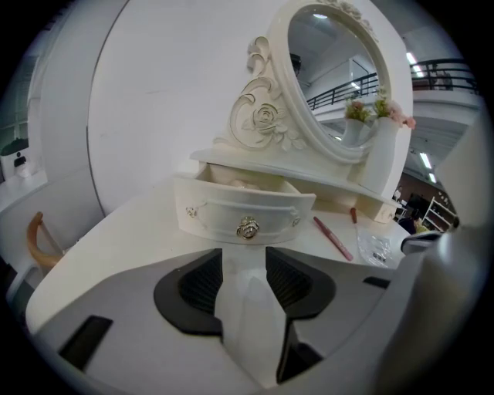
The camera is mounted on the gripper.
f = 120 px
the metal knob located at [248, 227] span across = 0.9 inches
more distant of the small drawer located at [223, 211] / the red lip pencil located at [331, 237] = the red lip pencil
